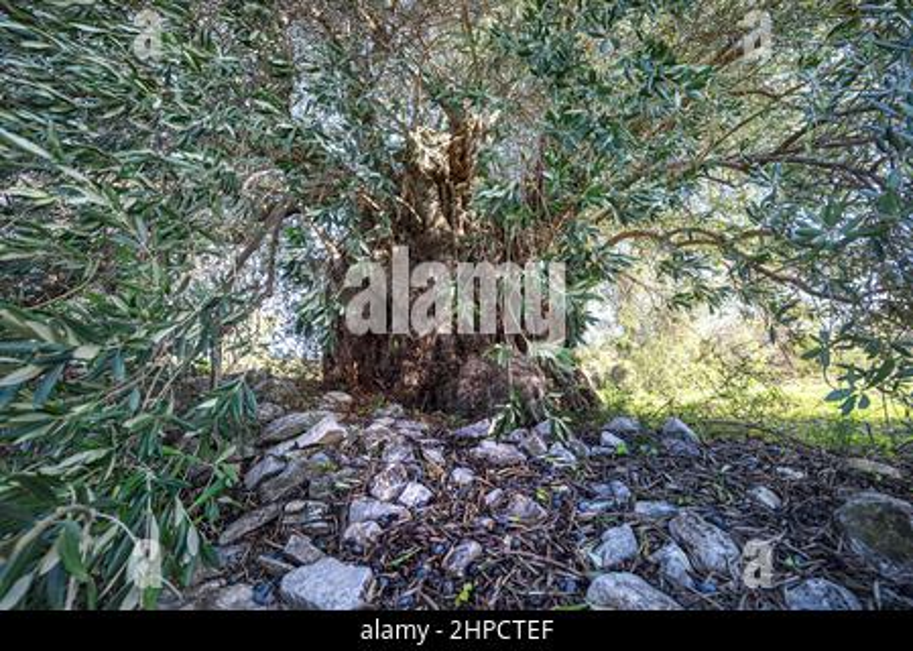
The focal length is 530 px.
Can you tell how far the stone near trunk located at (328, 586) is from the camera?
1.47 meters
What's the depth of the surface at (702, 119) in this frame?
2.15 meters
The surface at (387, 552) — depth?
1.62 meters
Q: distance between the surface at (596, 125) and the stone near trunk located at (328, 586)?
1.70 meters
